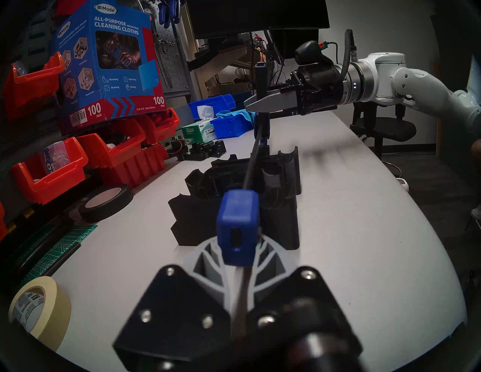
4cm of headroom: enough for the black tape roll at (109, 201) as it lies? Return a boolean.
true
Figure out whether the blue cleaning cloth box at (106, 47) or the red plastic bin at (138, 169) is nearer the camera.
blue cleaning cloth box
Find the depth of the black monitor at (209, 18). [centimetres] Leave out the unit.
57.0
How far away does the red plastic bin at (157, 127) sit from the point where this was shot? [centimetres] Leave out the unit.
42.4
